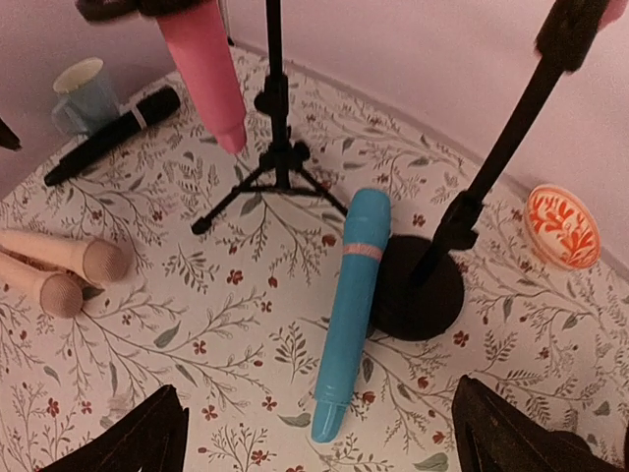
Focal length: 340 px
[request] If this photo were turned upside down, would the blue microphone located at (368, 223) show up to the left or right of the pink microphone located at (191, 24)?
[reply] left
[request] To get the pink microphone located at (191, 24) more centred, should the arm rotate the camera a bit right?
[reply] no
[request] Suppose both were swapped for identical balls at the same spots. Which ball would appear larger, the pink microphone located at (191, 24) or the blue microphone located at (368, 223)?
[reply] the pink microphone
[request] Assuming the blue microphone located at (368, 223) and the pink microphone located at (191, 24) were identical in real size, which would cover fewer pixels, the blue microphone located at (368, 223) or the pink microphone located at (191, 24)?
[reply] the blue microphone
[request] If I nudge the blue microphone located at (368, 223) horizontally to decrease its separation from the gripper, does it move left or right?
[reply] left
